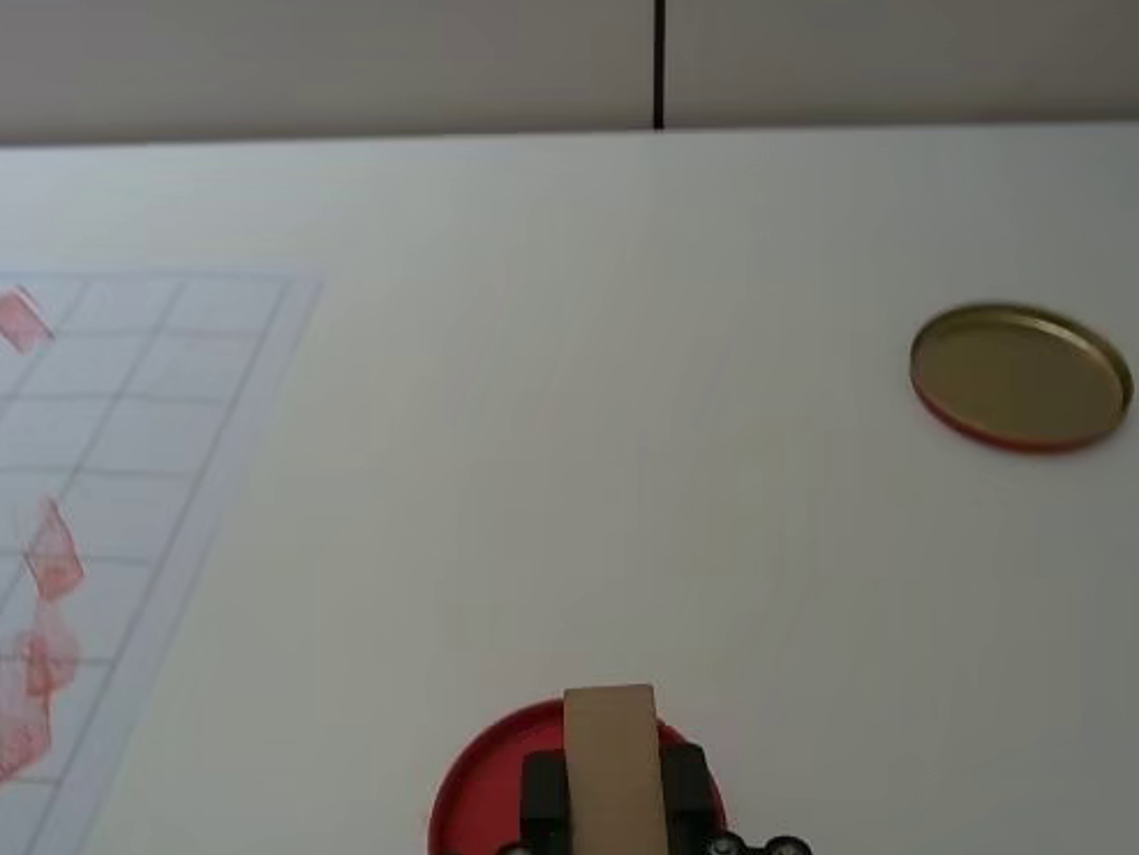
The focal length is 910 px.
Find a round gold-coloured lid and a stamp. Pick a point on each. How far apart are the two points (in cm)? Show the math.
Round gold-coloured lid: pixel (1020, 375), depth ~ 29.0 cm
Stamp: pixel (613, 826), depth ~ 15.8 cm
Offset across the image ~ 16.9 cm
Depth offset = 29.0 - 15.8 = 13.2 cm
Total distance = sqrt(offset across the image**2 + depth offset**2) = sqrt(16.9**2 + 13.2**2) = 21.4 cm
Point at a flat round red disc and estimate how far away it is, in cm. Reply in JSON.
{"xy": [479, 796], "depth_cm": 20.6}
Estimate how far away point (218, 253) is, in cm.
34.1
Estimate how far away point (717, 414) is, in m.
0.287
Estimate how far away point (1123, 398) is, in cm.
27.8
